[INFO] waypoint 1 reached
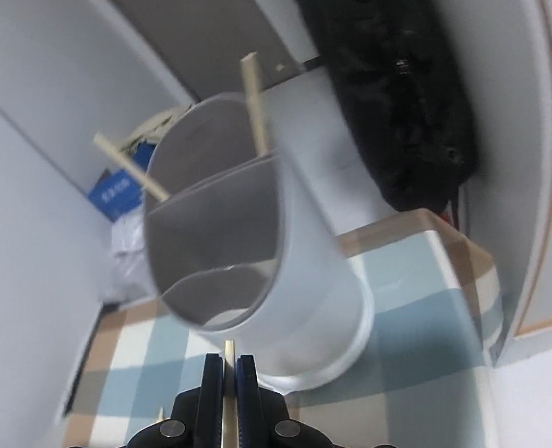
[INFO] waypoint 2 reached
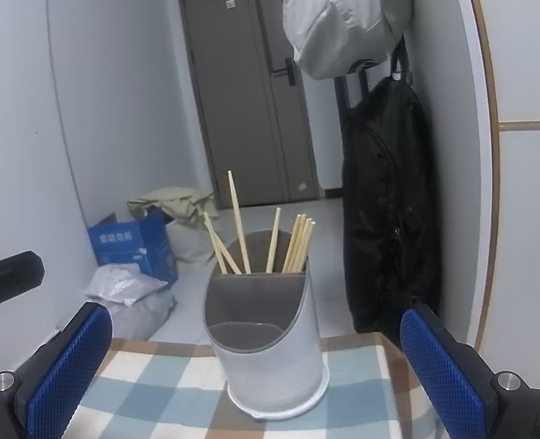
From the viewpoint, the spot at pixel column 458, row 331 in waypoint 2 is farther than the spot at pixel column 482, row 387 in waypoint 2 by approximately 35.1 centimeters.
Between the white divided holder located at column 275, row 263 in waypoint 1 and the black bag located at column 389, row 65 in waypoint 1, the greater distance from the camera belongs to the black bag.
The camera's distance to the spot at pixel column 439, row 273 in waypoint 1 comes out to 21.6 centimeters.
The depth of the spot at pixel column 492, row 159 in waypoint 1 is 31.8 centimeters.
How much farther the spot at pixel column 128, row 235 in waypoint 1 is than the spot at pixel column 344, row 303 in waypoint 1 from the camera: 94.7 centimeters.
